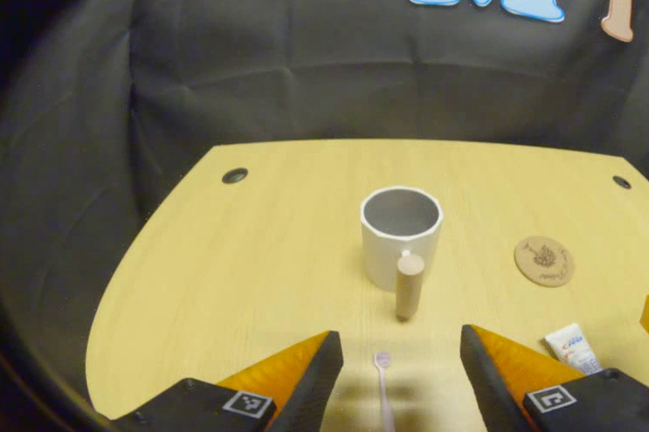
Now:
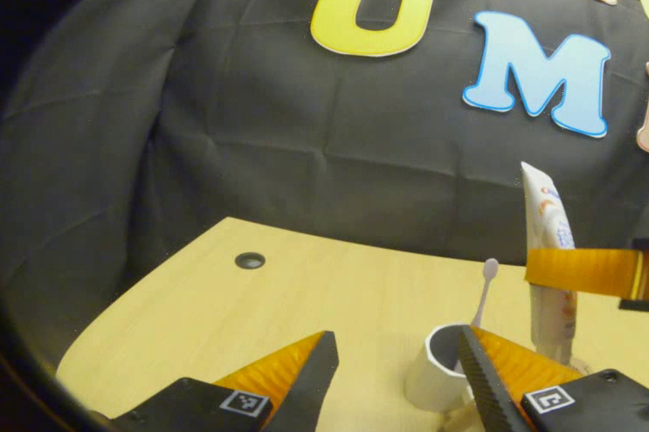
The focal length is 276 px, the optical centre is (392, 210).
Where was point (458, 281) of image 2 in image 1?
[426, 160]
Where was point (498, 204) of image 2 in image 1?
[460, 82]
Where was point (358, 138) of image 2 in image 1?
[315, 49]
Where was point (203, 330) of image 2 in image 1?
[204, 233]
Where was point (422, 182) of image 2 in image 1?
[382, 76]
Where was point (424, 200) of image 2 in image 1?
[388, 93]
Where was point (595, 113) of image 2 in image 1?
[549, 1]
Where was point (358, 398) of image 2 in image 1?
[327, 263]
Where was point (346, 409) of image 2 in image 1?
[316, 272]
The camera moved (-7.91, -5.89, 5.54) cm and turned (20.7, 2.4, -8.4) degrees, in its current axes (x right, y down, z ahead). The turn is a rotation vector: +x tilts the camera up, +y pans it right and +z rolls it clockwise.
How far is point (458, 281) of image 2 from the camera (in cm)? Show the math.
In image 1: (426, 160)
Lens distortion: too large to triangulate
Estimated depth ≈ 51.9 cm
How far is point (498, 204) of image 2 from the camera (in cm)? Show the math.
In image 1: (460, 82)
Lens distortion: too large to triangulate
Estimated depth ≈ 61.9 cm
